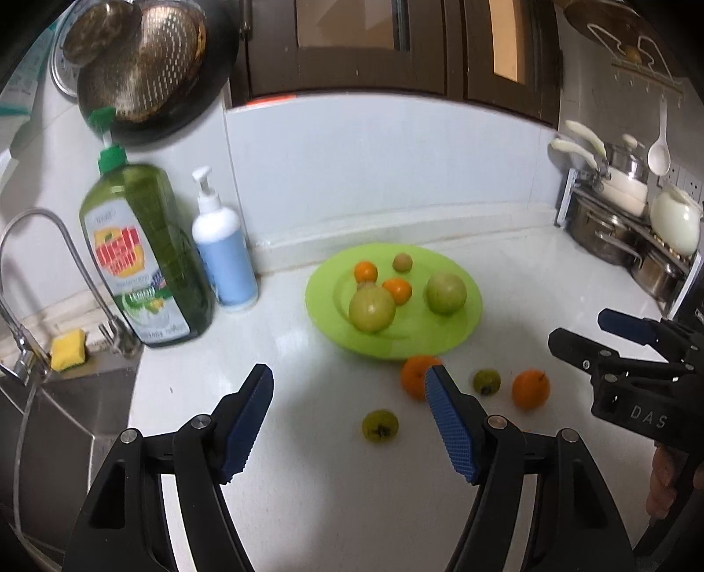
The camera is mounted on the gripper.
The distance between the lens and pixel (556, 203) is 52 centimeters.
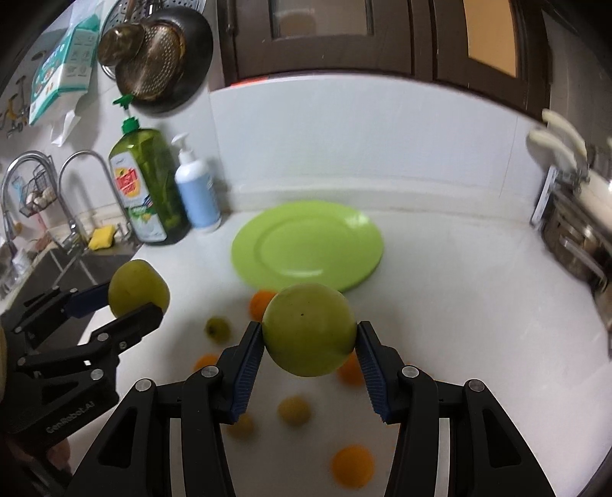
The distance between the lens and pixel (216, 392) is 7 centimeters.
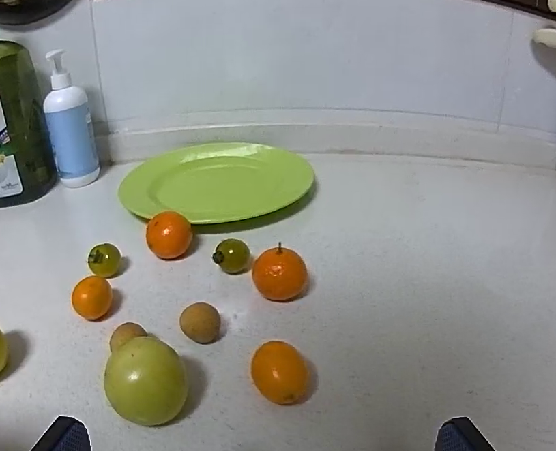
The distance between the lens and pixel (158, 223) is 35 centimeters.
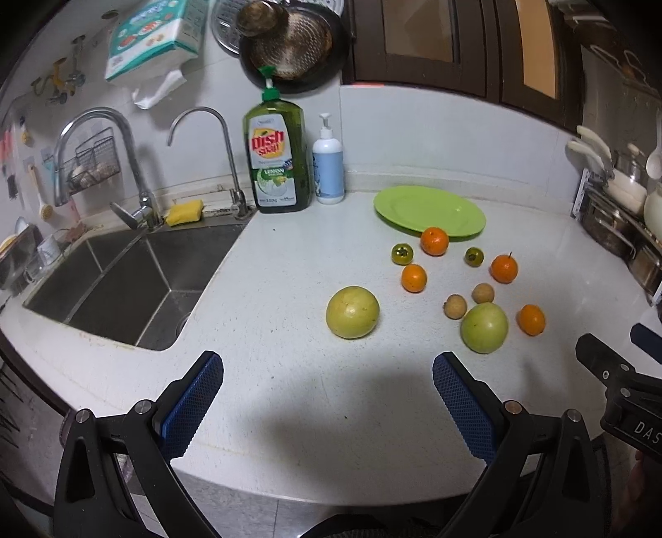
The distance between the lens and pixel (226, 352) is 24 centimeters.
